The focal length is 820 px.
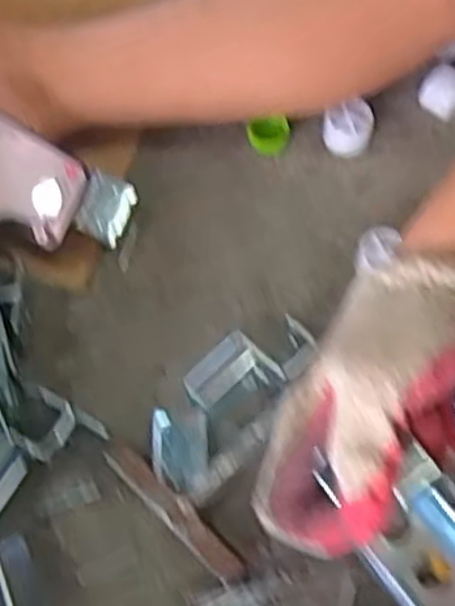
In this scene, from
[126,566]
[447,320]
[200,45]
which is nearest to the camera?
[447,320]

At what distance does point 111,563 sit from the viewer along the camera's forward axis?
488 millimetres

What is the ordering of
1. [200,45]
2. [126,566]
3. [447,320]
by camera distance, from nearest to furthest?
[447,320], [126,566], [200,45]

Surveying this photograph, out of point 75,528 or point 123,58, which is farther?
point 123,58

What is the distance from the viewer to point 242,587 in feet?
1.582

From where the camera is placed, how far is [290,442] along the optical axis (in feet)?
1.195

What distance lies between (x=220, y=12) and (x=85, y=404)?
0.276m

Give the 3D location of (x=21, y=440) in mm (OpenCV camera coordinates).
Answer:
(-118, 79, 473)

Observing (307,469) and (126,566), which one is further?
(126,566)

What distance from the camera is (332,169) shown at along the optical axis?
2.034ft

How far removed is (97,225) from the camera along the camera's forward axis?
1.845ft

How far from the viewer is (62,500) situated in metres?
0.505

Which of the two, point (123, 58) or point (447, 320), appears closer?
point (447, 320)

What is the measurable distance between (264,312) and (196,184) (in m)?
0.113

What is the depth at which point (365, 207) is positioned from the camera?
1.972 ft

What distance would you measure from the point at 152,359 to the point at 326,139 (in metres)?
0.213

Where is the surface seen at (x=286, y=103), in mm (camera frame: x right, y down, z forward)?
(42, -140, 571)

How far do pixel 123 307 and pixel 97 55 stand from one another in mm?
178

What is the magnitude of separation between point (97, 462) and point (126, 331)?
0.094 metres

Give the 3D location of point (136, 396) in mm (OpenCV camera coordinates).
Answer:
(-59, 60, 537)

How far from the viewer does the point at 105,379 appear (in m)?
0.542

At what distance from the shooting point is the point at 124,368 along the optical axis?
0.546 m

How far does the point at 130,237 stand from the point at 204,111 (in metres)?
0.106
